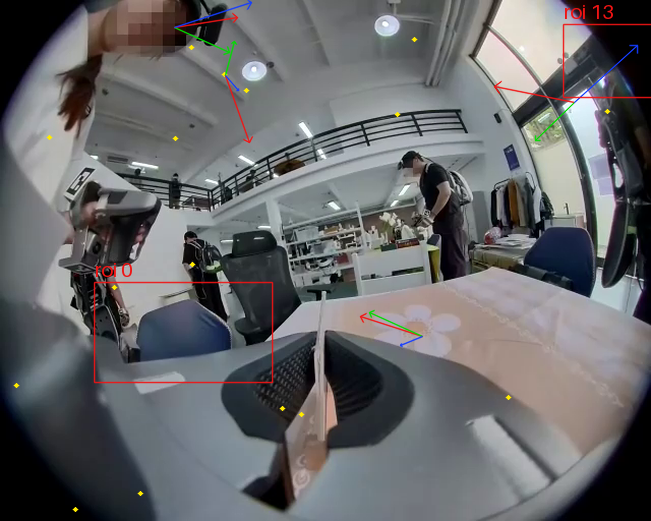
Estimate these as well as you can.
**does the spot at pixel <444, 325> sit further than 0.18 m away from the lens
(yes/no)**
Yes

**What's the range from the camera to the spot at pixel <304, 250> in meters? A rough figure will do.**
The depth is 4.2 m.

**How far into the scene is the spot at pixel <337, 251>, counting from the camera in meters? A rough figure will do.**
Roughly 3.5 m.

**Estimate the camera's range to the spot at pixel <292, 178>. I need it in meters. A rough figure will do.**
Roughly 3.3 m from the viewpoint.

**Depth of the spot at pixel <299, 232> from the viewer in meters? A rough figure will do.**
Around 3.7 m.

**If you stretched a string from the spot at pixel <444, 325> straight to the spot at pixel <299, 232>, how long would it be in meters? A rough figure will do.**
roughly 3.6 m

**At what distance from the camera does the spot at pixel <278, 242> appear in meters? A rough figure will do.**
Maybe 3.8 m.

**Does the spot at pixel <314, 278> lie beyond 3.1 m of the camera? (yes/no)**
Yes

